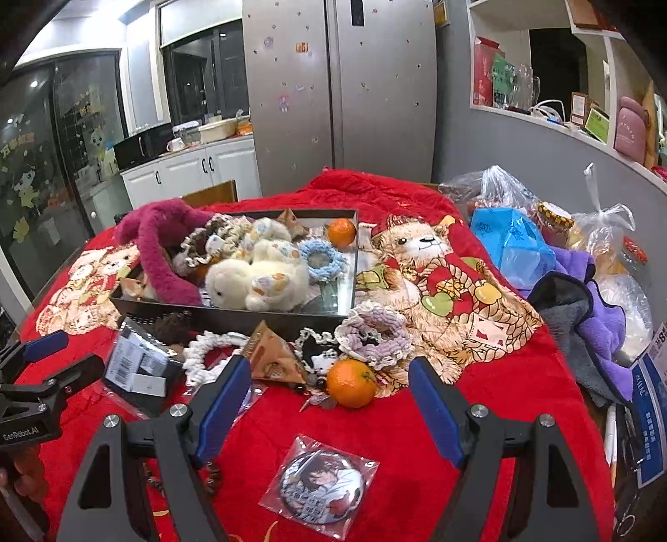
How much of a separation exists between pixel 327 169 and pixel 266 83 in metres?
0.814

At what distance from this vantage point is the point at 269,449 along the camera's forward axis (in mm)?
160

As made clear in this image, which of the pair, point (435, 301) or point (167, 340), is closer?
point (167, 340)

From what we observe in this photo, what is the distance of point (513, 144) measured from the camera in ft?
1.805

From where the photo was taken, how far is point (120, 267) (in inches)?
14.36

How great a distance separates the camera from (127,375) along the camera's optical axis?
0.168m

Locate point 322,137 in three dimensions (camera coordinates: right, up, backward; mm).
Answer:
(-26, 712, -1066)

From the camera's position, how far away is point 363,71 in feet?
2.715

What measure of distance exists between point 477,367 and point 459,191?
19.55 inches

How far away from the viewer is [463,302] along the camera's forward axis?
0.842ft

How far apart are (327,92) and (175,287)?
1121 mm

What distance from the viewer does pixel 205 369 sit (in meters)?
0.203

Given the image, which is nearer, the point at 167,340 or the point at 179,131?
the point at 167,340

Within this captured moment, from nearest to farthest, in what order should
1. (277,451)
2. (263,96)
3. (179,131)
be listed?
(277,451) → (263,96) → (179,131)

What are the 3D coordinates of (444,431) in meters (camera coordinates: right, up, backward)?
(0.039, -0.048, -0.070)

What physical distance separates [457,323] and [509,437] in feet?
0.651

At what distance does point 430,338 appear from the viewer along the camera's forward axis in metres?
0.231

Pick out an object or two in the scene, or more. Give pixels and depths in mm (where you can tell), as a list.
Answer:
- orange [342,231]: 323 mm
- fridge [342,84]: 878 mm
- grey cloth [563,316]
- bagged badge [321,483]: 136 mm
- purple cloth [600,316]
- black tray [267,319]
